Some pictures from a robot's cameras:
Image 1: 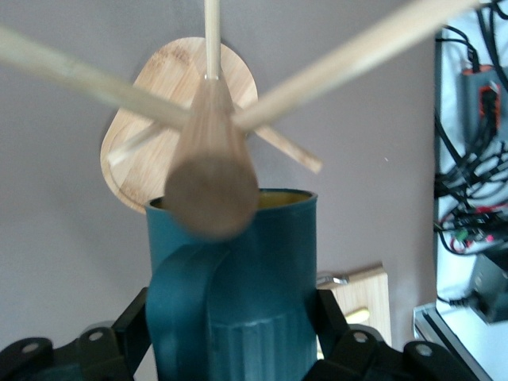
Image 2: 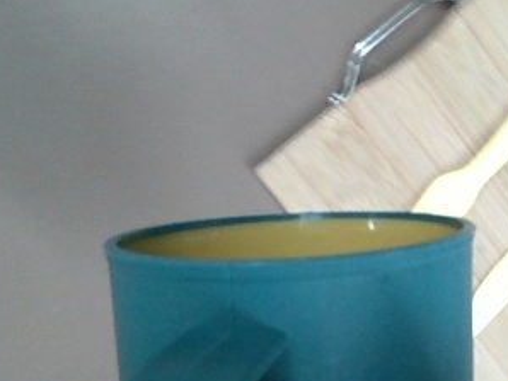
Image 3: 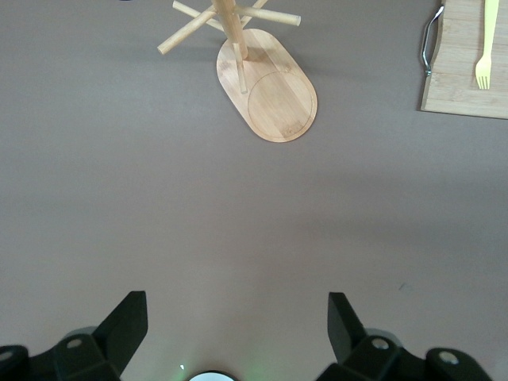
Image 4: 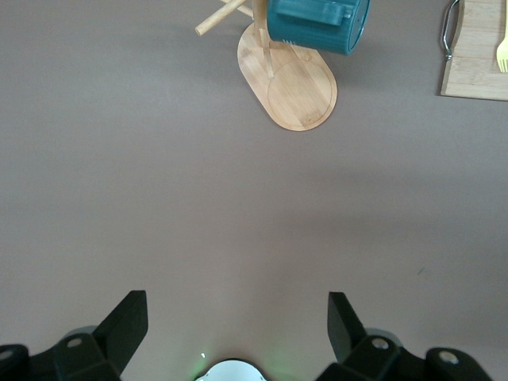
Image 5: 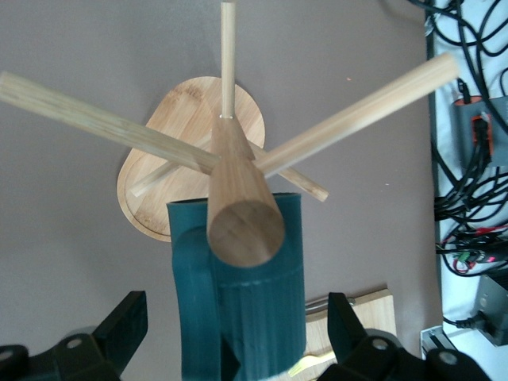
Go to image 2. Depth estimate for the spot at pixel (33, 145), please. The spot at pixel (33, 145) sits 40.3 cm from the camera.
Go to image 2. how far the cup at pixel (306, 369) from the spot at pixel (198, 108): The actual distance between the cup at pixel (306, 369) and the spot at pixel (198, 108) is close to 30.8 cm.
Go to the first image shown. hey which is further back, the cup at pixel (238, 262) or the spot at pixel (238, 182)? Of the cup at pixel (238, 262) and the spot at pixel (238, 182), the more distant from the viewpoint is the cup at pixel (238, 262).
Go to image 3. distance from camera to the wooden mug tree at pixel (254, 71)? The wooden mug tree at pixel (254, 71) is at a depth of 56.6 cm.
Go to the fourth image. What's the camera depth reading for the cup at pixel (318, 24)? In camera coordinates, the cup at pixel (318, 24) has a depth of 33.2 cm.
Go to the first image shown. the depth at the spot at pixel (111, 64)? Measured from the camera, the spot at pixel (111, 64) is 31.7 cm away.
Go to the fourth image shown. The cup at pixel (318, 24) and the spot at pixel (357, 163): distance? From the cup at pixel (318, 24) to the spot at pixel (357, 163) it is 33.1 cm.
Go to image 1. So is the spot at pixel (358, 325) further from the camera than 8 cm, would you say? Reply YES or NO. YES.
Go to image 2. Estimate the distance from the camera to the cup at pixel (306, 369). The distance from the camera to the cup at pixel (306, 369) comes out to 10.8 cm.
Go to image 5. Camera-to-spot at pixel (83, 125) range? The depth at the spot at pixel (83, 125) is 10.9 cm.
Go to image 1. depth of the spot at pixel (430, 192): From where the picture was taken, the spot at pixel (430, 192) is about 44.1 cm away.
